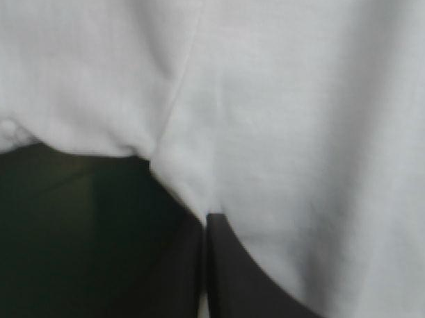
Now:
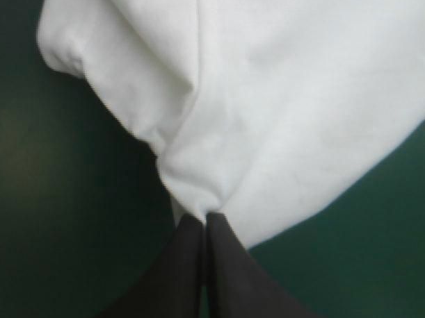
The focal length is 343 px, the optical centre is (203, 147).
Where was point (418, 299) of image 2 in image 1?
out of view
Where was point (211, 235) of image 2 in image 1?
on the gripper
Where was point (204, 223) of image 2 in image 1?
on the gripper
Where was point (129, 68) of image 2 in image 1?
out of view
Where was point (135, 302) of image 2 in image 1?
on the gripper
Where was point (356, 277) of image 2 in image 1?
out of view
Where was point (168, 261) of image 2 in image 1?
on the gripper
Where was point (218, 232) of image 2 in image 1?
on the gripper
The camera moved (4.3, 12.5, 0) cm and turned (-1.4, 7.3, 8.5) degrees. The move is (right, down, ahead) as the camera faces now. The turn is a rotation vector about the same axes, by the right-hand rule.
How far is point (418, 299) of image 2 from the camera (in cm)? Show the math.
Match in image 1: out of view, so can't triangulate
Depth ≈ 18.4 cm
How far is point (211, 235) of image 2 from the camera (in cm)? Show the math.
Match in image 1: it moves with the camera, so can't triangulate
Depth ≈ 9.8 cm
